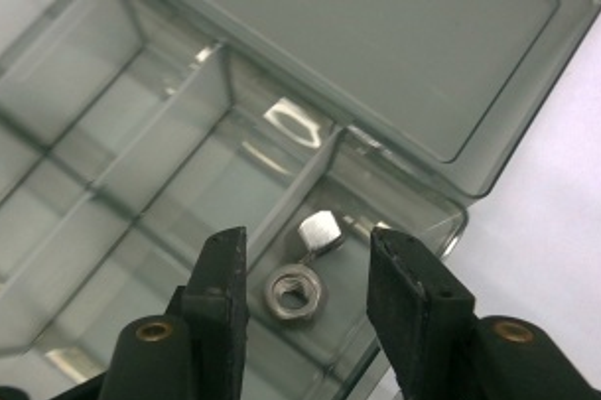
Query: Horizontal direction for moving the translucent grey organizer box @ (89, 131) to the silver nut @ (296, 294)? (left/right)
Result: right
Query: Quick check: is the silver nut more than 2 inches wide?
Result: No.
